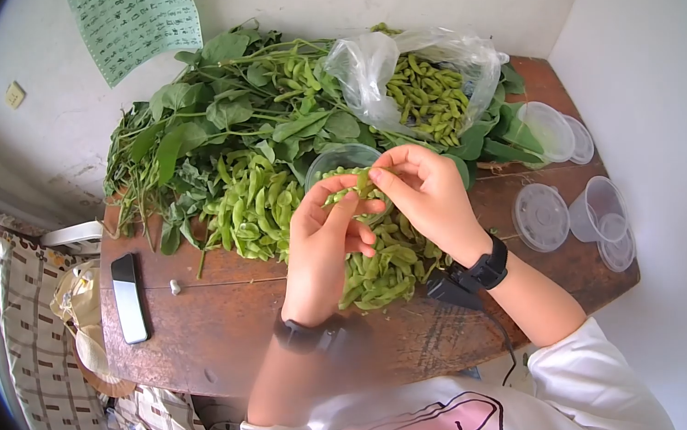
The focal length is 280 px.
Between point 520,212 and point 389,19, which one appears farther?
point 389,19

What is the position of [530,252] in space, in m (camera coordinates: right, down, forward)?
(0.298, 0.066, 0.383)

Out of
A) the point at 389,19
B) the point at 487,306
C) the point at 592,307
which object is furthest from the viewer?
the point at 389,19

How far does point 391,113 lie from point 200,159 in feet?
1.016

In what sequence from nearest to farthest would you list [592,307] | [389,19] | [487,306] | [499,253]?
[499,253] → [487,306] → [592,307] → [389,19]

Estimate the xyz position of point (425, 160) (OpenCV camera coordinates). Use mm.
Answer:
(79, -53, 263)

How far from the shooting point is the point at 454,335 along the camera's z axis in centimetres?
35.1

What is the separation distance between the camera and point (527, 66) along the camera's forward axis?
19.96 inches

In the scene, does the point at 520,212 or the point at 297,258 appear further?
the point at 520,212

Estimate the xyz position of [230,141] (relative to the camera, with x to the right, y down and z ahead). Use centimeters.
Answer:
(-20.1, -12.4, 45.8)

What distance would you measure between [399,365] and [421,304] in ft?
0.304

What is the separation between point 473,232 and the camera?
252 millimetres

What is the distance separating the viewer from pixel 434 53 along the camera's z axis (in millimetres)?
439

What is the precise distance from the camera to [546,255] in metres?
0.375

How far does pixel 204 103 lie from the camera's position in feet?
1.274

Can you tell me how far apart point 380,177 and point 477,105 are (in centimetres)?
25.9

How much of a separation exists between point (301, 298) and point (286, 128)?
23.7 cm

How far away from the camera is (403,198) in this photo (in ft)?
0.855

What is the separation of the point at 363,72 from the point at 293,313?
289 mm

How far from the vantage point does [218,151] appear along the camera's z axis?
0.460 metres

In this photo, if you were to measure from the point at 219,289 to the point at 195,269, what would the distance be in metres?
0.053

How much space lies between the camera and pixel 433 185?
0.829 feet
